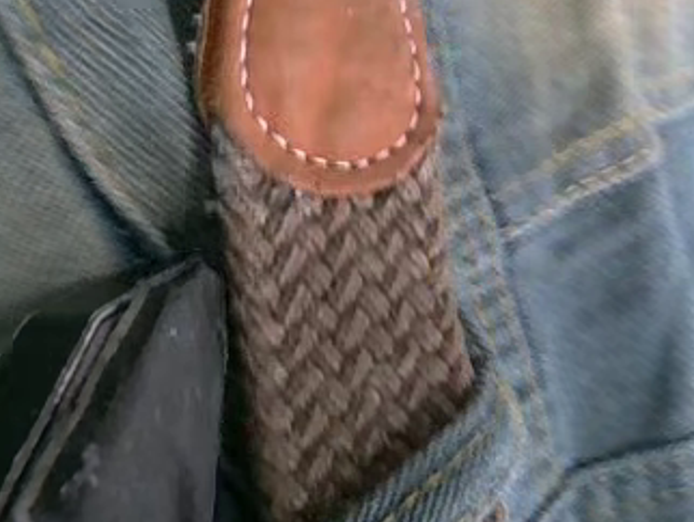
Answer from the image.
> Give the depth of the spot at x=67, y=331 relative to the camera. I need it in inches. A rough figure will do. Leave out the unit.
3
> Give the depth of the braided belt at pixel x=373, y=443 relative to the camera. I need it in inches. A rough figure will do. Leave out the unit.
4
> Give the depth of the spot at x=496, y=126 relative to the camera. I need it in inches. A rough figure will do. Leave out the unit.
5
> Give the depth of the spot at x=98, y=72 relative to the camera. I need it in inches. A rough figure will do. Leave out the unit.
4
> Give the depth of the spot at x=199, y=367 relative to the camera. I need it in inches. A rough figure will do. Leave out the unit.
3
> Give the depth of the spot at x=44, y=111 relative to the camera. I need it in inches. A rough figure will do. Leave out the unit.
3
